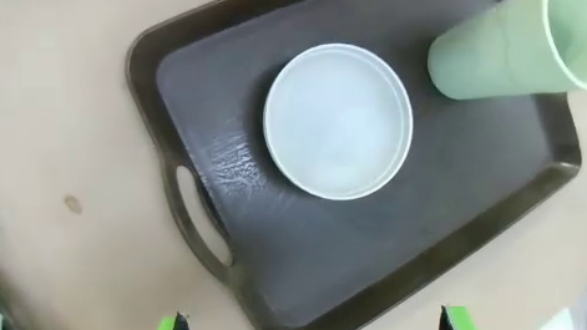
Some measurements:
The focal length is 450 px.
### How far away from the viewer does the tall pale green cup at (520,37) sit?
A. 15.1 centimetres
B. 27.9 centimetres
B

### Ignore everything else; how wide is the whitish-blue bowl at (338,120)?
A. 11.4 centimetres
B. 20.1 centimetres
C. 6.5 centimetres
A

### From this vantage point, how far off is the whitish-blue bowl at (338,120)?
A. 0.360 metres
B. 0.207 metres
A

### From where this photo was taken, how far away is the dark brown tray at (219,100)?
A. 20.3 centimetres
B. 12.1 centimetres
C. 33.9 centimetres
C

